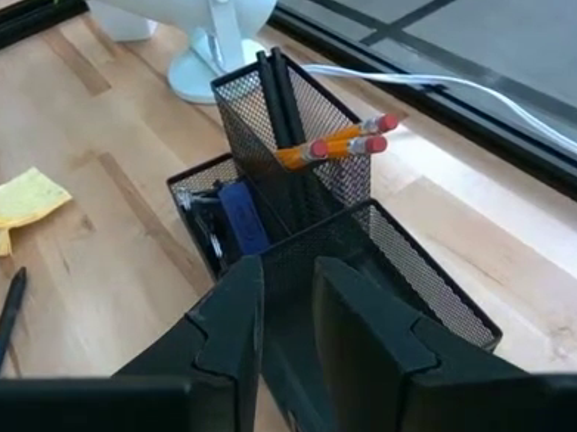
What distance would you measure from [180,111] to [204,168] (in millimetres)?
132

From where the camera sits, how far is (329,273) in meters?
0.097

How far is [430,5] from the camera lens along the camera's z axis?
214.3 centimetres

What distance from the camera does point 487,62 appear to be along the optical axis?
1835 mm

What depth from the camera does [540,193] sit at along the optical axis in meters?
0.341

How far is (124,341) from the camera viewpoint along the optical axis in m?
0.300

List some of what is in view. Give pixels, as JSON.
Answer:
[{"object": "black mesh organizer", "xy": [288, 195]}]

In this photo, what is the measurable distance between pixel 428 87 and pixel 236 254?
0.219 meters

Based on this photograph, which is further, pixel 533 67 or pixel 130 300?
pixel 533 67

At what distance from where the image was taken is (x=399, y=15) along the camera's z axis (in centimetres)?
211.2

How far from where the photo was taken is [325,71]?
1.288 ft

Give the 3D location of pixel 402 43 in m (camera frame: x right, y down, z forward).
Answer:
(0.462, -0.709, 1.976)

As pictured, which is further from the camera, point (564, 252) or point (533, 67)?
point (533, 67)

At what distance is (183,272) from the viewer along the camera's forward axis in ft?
1.084

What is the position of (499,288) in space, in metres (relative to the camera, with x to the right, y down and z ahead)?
(0.126, 0.043, 0.300)

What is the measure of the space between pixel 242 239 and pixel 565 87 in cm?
175.5

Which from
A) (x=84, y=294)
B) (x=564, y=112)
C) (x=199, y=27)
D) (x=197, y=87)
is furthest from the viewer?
(x=564, y=112)

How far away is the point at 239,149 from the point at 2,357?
0.204 m
